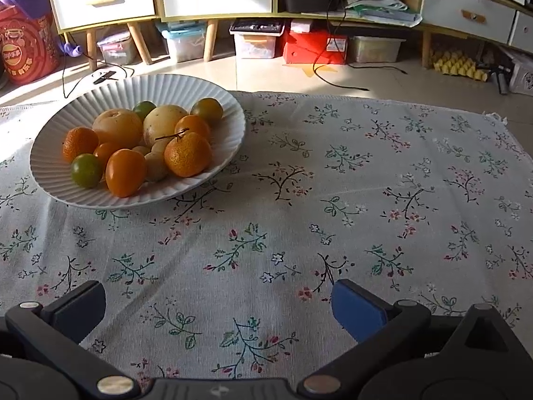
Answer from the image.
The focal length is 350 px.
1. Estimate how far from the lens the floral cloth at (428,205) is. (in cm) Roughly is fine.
28 cm
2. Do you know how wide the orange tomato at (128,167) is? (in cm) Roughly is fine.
3 cm
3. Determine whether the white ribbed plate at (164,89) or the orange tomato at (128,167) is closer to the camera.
The orange tomato
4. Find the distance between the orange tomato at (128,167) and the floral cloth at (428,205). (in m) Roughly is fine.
0.26 m
